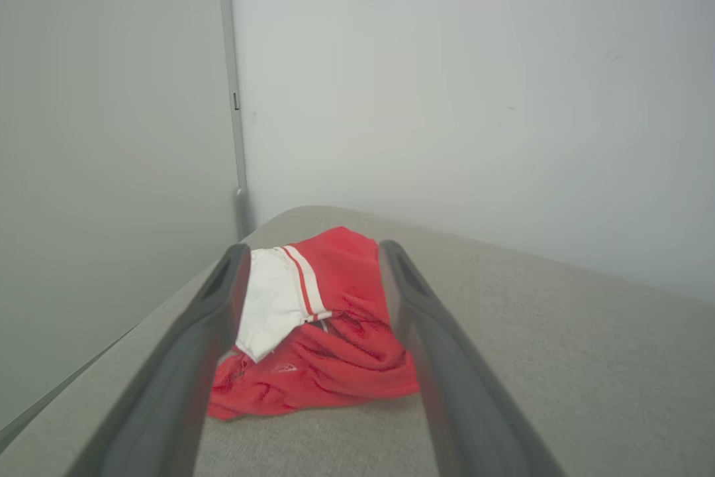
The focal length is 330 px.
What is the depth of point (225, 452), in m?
0.221
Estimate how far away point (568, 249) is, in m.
0.580
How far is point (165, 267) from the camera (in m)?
0.694
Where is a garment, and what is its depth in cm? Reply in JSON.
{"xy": [339, 363], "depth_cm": 23.3}
